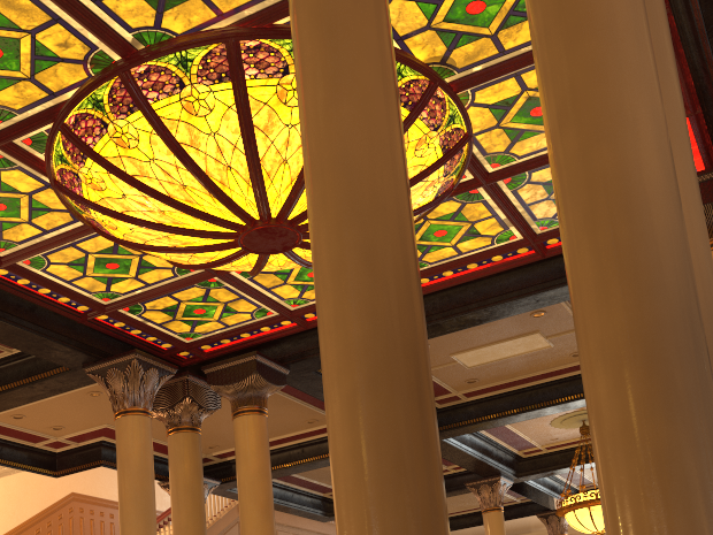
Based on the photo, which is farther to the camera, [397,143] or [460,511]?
[460,511]

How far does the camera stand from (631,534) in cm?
252

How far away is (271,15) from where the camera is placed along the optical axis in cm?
610

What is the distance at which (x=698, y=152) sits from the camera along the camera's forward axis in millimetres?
8039

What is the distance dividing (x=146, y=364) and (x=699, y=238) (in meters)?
7.03

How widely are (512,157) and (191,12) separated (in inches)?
110

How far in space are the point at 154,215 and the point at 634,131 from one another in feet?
15.4

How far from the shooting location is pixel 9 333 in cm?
903

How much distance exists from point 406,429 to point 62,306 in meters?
6.94

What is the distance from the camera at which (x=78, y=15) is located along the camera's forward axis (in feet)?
19.4

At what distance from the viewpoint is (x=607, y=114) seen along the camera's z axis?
2973 mm

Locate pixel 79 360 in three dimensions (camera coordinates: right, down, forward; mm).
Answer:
(-2678, 901, 9788)

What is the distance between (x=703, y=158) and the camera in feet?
26.5

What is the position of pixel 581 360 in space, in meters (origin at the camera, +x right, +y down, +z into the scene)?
(0.64, 0.26, 2.84)

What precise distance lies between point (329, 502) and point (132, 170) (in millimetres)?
12224

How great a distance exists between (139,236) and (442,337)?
14.8ft

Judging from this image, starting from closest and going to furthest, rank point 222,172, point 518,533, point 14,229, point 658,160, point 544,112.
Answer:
point 658,160 → point 544,112 → point 222,172 → point 14,229 → point 518,533

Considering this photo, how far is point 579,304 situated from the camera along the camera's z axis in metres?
2.87

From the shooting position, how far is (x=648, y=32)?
10.4 ft

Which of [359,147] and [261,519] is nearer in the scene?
[359,147]

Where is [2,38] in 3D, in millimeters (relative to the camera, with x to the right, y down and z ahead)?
(-2016, -1252, 6093)

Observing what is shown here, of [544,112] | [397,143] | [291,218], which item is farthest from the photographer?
[291,218]

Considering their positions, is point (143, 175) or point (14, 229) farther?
point (14, 229)
